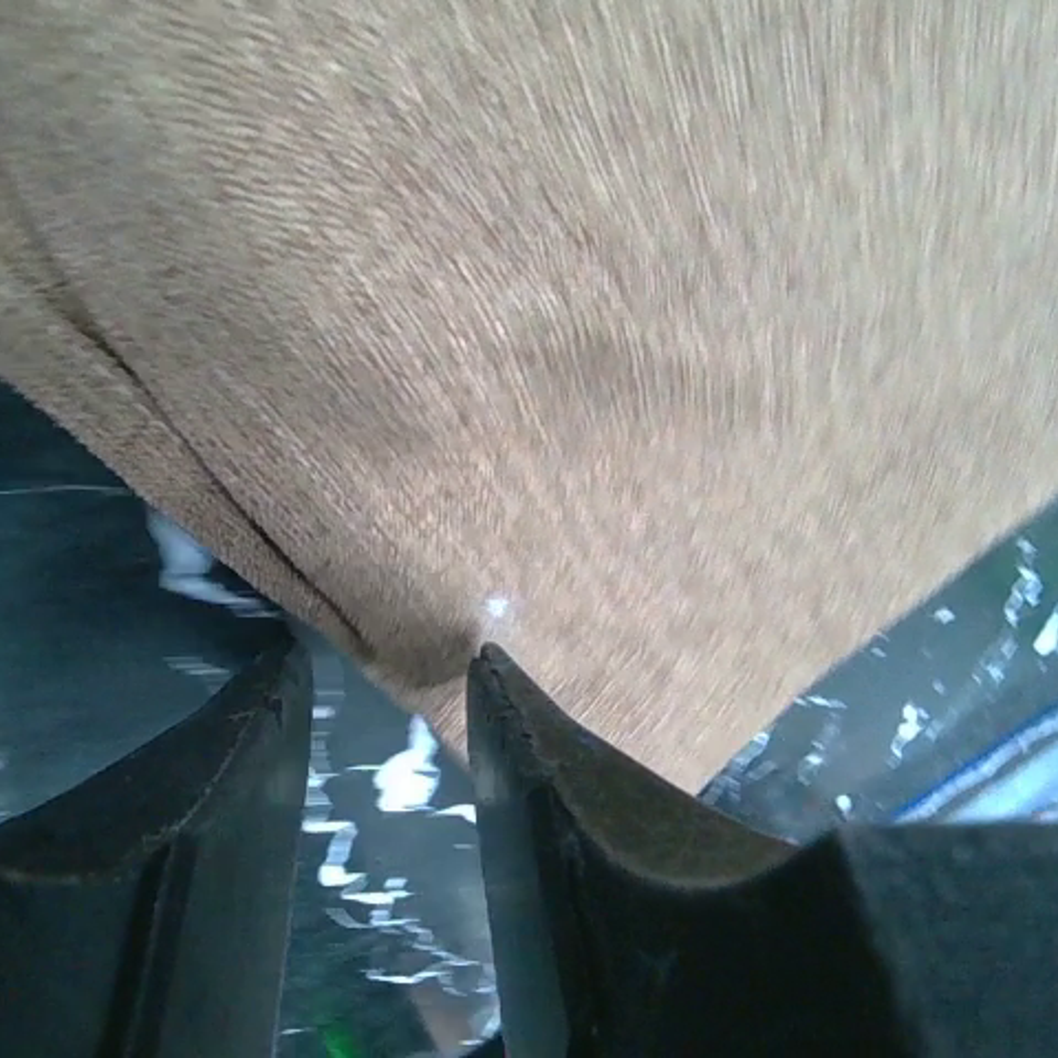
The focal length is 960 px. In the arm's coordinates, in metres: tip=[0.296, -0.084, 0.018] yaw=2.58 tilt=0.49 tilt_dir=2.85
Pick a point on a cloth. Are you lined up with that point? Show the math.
Cloth: at (598, 320)
Spot straight below the gripper: (376, 643)
Gap right in the image ≈ 0.034 m
Gap up in the image ≈ 0.049 m
Image right, in the arm's axes = (cos(yaw), sin(yaw)) = (cos(2.58), sin(2.58)) = (-0.846, 0.533)
Image up, in the arm's axes = (-sin(yaw), cos(yaw)) = (-0.533, -0.846)
Move = gap right * image right + gap up * image up = 0.034 * (-0.846, 0.533) + 0.049 * (-0.533, -0.846) = (-0.055, -0.023) m
New position = tip + move = (0.296, -0.084) + (-0.055, -0.023) = (0.241, -0.107) m
Length of the move = sqrt((-0.055)^2 + (-0.023)^2) = 0.060 m
Lined up (within 0.02 m)? 0.060 >= 0.02, so no
